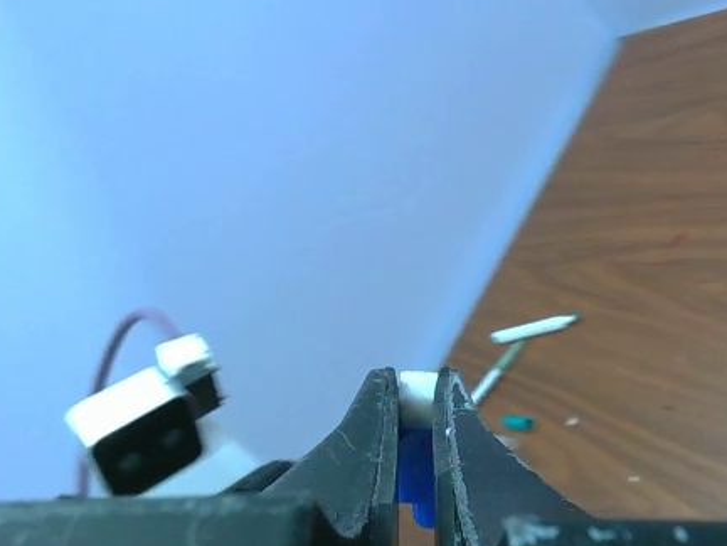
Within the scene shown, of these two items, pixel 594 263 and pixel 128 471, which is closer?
pixel 128 471

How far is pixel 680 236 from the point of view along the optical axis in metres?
0.577

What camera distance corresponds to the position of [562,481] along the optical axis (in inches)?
21.07

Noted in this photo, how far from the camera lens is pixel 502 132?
804 mm

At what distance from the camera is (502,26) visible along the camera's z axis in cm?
78.8

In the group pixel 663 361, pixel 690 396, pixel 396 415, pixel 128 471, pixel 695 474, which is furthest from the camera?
pixel 663 361

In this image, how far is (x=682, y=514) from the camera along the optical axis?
43.6 cm

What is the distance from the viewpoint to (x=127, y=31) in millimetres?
630

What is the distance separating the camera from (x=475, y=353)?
72.8 cm

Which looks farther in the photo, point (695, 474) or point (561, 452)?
point (561, 452)

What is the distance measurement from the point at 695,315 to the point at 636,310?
0.061 m

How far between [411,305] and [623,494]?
353 mm

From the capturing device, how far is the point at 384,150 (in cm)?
74.4

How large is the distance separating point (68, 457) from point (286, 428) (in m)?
0.215

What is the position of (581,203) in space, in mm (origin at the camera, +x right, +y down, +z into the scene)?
(243, -78, 723)

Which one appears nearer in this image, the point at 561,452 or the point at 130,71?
the point at 561,452

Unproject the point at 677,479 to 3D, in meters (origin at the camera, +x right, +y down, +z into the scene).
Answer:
(0.228, 0.150, 0.454)

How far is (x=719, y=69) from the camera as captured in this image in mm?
658

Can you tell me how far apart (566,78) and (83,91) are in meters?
0.557

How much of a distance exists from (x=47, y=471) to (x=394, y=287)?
39.6cm

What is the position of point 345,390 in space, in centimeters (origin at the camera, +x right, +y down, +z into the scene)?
(-1.9, 13.4, 75.6)

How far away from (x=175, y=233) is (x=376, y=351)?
256 mm

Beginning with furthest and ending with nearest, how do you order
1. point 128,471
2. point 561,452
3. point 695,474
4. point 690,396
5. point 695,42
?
point 695,42 > point 561,452 > point 690,396 > point 695,474 > point 128,471
